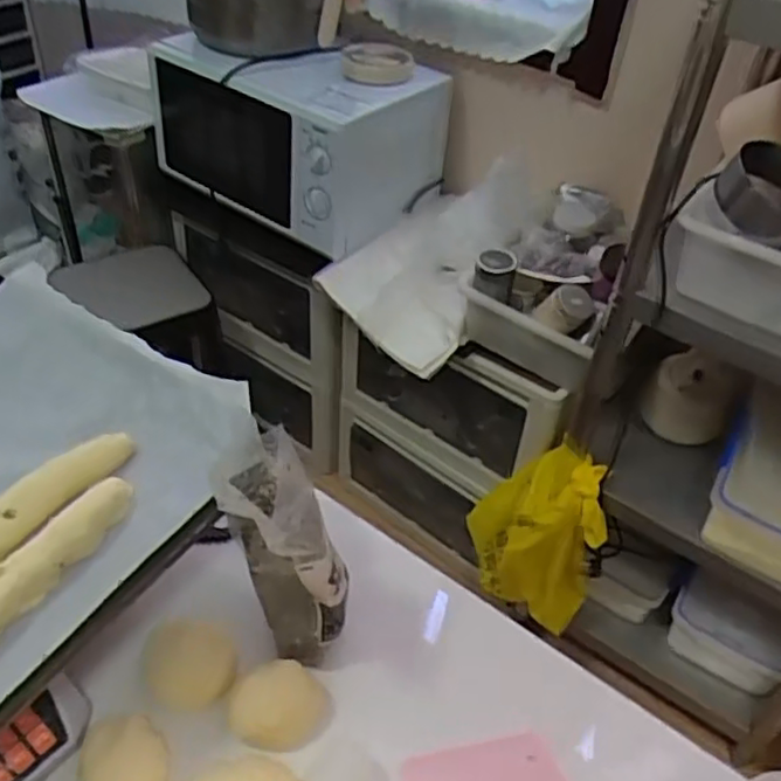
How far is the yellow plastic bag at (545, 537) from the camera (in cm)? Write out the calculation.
Endpoints: (587, 453), (496, 598)
Physical size ≈ 29.0 cm
Apparent size = √((587 - 496)² + (598 - 453)²) = 171 px
Focal length ≈ 770 px
Distance from the camera = focal length × physical size / apparent size = 770 × 29.0 / 171 = 130.6 cm
